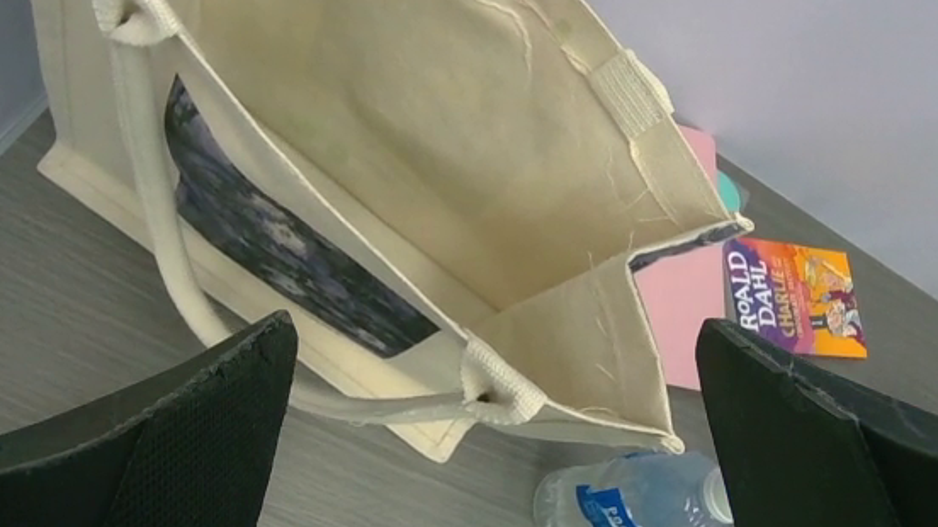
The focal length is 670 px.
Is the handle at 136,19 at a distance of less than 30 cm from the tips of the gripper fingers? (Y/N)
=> Y
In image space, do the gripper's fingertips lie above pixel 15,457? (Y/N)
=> Y.
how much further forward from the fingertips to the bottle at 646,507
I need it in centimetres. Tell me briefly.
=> Roughly 5.8 cm ahead of the tips.
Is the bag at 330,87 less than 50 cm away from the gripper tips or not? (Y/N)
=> Y
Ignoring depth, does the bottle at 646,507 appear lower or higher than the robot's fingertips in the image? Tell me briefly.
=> In the image, the bottle at 646,507 appears lower than the robot's fingertips.
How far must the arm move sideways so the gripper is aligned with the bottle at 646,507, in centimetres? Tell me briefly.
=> Something like 8.3 cm right.
